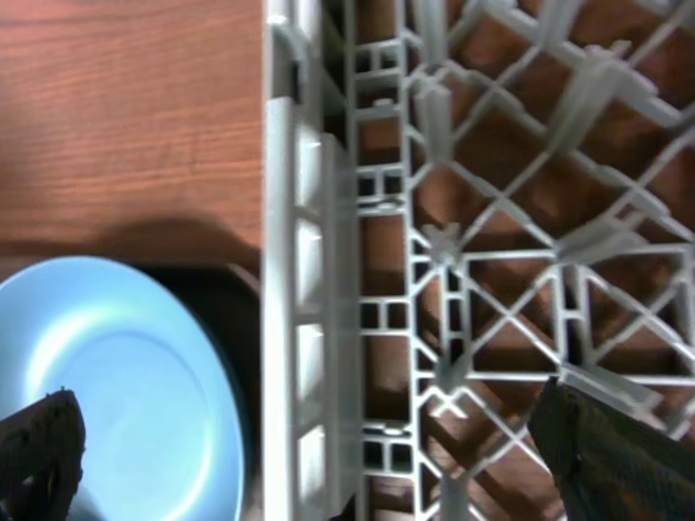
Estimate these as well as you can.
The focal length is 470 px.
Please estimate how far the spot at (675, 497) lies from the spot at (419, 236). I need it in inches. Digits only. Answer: 6.7
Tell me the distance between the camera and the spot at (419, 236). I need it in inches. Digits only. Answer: 9.1
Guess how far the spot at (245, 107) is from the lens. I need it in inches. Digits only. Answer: 11.0
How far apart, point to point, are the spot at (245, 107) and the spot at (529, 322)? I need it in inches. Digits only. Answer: 7.7
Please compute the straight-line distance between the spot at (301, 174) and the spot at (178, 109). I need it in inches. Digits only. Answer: 6.3
